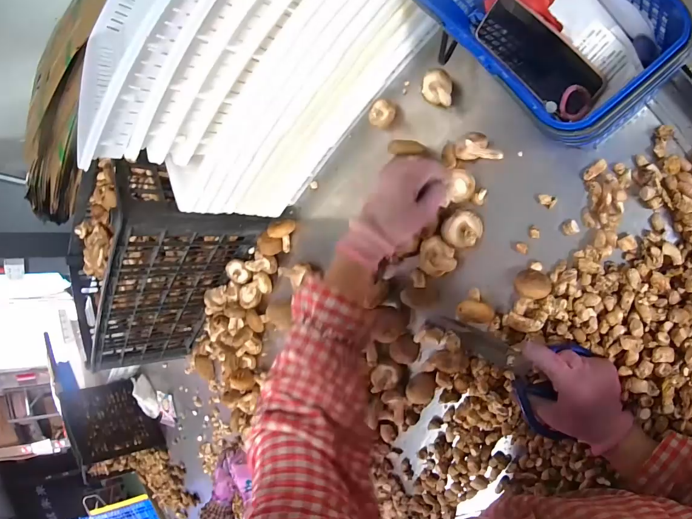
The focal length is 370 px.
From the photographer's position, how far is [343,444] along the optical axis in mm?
370

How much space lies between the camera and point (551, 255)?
0.379 meters

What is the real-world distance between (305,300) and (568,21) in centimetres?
41.0

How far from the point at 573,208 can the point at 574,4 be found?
23.0cm

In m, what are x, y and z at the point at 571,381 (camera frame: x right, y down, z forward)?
(0.207, 0.117, 0.286)

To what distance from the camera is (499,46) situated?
0.383 metres

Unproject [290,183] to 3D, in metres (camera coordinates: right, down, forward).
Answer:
(-0.087, -0.117, 0.563)

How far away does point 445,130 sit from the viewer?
463 mm

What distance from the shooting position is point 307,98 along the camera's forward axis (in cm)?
43.0

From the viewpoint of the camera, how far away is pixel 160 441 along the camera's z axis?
1142 millimetres

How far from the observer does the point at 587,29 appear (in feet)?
0.881

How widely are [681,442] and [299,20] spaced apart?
0.588 meters

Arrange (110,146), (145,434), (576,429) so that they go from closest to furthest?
(576,429), (110,146), (145,434)

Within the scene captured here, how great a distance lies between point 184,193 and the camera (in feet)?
1.648

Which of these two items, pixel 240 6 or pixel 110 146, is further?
pixel 110 146

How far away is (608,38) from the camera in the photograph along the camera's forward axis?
25.8 cm

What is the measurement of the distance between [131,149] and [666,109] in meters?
0.640

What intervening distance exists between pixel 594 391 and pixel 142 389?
4.296ft

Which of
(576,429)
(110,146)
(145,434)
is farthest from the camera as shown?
(145,434)

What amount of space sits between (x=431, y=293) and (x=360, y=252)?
5.10 inches

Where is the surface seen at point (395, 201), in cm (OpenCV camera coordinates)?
(5.3, -6.3, 39.5)
